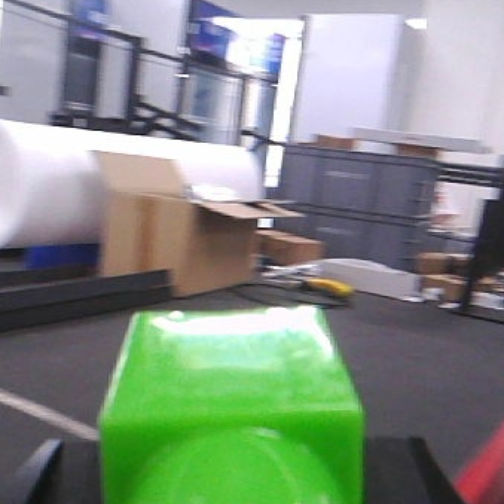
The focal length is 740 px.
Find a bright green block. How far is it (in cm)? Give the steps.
Position in the image: (232, 415)
Edges: (104, 492), (361, 486)
Apparent size = sqrt((361 - 104)^2 + (492 - 486)^2) = 257 px
True size: about 3.3 cm
Distance = focal length * true size / apparent size = 740 * 3.3 / 257 = 9.5 cm
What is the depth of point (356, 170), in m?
2.579
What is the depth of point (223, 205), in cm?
182.6
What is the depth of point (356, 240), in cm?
259.9
